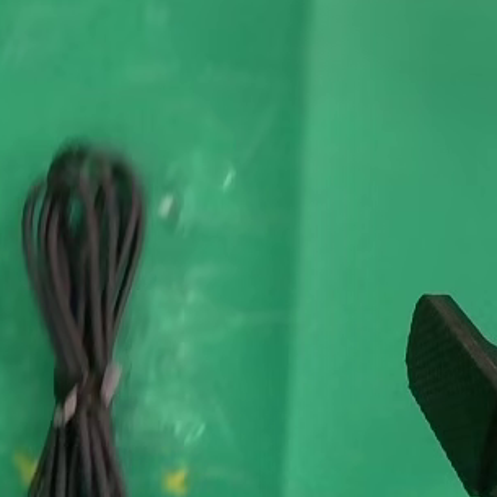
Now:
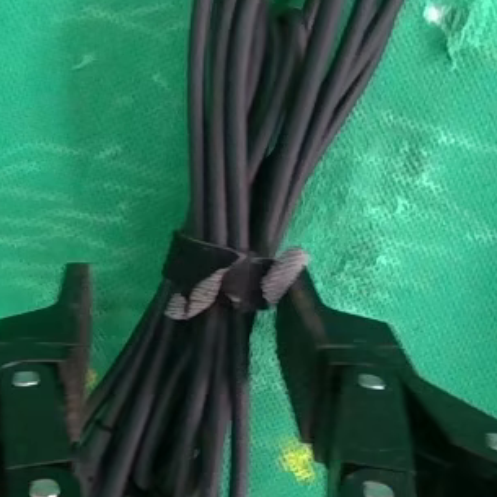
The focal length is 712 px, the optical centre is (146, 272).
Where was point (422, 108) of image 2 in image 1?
[177, 257]
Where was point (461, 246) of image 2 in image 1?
[226, 328]
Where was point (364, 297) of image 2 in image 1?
[181, 375]
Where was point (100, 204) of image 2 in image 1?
[11, 358]
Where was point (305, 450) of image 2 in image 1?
[174, 474]
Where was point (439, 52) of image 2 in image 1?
[175, 224]
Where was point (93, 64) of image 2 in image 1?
out of view
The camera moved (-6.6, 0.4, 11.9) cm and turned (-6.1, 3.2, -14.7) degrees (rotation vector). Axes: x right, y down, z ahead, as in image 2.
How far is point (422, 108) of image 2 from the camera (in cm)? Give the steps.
Same point in image 1: (177, 257)
Lens distortion: small
Without the rotation = (177, 257) rotated by (6.1, -3.2, 14.7) degrees = (150, 185)
Parallax in x = 150 - 422 = -272 px
Pixels from centre = 150 - 146 = 4 px
Depth = (focal length * move right - pixels from centre * move ahead) / parallax = (712 * (-6.6) - 4 * 11.9) / (-272) = (-4699.2 - 47.6) / (-272) = -4746.8 / (-272) = 17.5 cm
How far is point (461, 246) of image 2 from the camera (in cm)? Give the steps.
Same point in image 1: (226, 328)
Lens distortion: small
Without the rotation = (226, 328) rotated by (6.1, -3.2, 14.7) degrees = (179, 266)
Parallax in x = 179 - 461 = -282 px
Pixels from centre = 179 - 146 = 33 px
Depth = (focal length * move right - pixels from centre * move ahead) / parallax = (712 * (-6.6) - 33 * 11.9) / (-282) = (-4699.2 - 392.7) / (-282) = -5091.9 / (-282) = 18.1 cm
